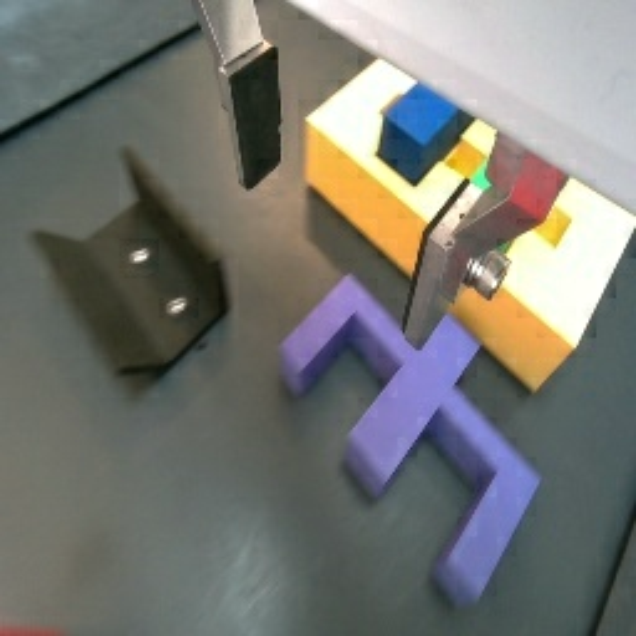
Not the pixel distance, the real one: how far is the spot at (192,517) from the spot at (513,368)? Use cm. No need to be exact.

~23 centimetres

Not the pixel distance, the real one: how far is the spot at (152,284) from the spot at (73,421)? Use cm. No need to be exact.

~9 centimetres

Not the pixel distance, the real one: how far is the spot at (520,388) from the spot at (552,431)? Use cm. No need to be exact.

~3 centimetres

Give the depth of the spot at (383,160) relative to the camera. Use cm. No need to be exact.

The depth is 30 centimetres.

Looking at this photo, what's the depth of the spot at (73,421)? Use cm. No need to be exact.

About 26 centimetres.

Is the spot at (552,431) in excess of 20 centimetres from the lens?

Yes.

